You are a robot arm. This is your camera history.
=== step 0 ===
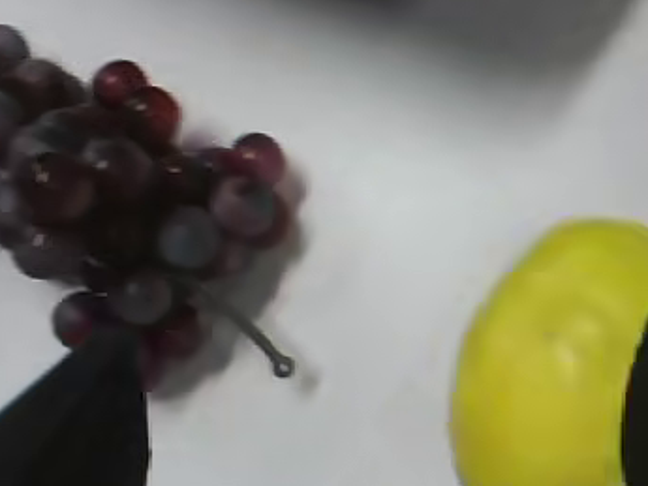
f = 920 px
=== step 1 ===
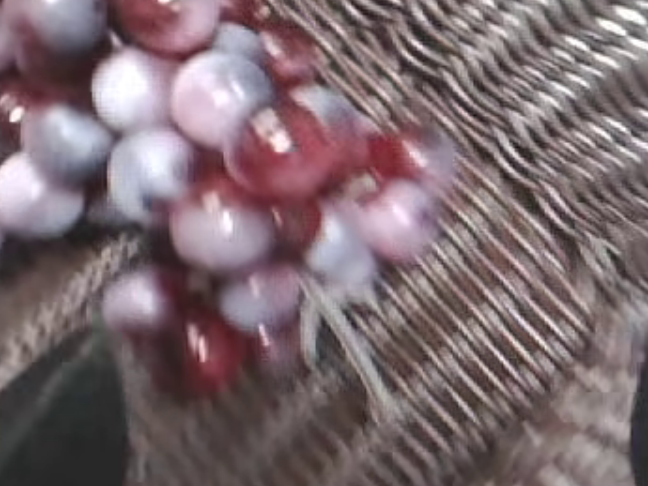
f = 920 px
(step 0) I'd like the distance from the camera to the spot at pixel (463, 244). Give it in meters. 0.272 metres
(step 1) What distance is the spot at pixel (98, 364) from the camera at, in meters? 0.111 metres
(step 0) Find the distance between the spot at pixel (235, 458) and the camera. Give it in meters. 0.280 metres
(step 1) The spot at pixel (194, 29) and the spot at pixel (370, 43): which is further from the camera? The spot at pixel (370, 43)
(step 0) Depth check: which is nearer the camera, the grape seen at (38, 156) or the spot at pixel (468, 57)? The grape seen at (38, 156)
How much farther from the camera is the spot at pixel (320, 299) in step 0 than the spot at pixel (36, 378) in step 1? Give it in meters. 0.176 metres
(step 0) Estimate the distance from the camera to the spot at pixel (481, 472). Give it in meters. 0.216 metres
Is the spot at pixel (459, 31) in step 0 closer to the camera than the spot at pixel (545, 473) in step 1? No
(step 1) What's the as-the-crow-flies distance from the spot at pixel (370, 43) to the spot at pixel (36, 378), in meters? 0.131 metres
